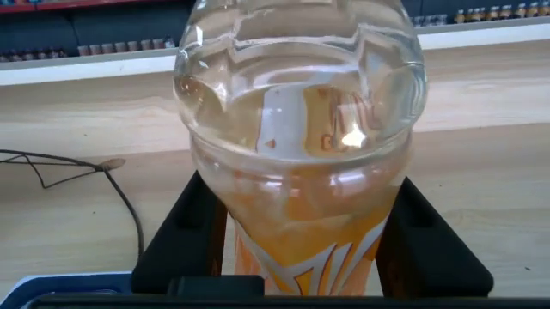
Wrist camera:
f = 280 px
What's the depth to point x=37, y=114?
A: 34.9 in
B: 18.7 in
C: 65.0 in
Answer: B
farther from camera: point x=70, y=24 or point x=454, y=105?
A: point x=454, y=105
B: point x=70, y=24
Answer: B
7 in: is point x=39, y=189 farther than that from the camera?
A: No
B: Yes
Answer: B
